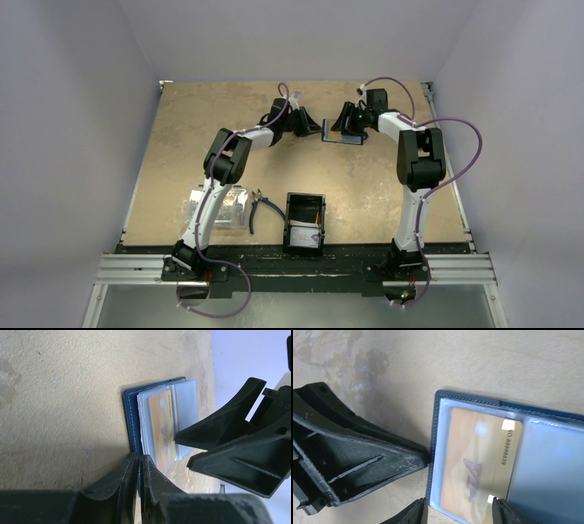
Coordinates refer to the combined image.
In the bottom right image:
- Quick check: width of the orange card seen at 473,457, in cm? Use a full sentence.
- Side to side, the width of the orange card seen at 473,457 is about 5.4 centimetres.
